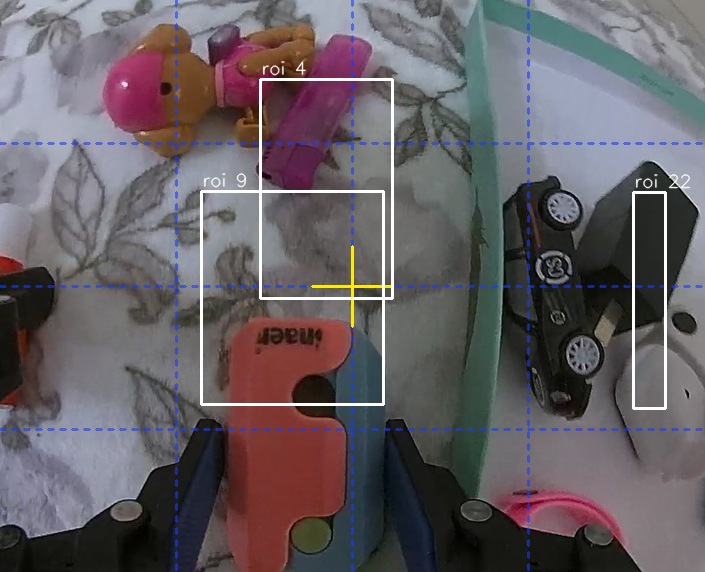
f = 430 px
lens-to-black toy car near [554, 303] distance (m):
0.109
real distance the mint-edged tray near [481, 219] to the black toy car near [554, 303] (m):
0.036
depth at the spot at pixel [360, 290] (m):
0.136
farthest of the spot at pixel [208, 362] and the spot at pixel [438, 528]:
spot at pixel [208, 362]
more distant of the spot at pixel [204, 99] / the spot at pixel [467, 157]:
spot at pixel [467, 157]
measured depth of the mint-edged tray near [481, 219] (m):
0.130
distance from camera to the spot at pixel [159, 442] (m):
0.113
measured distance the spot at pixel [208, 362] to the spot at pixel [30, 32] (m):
0.229
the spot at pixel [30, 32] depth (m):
0.162
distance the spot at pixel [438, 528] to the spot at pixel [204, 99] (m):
0.144
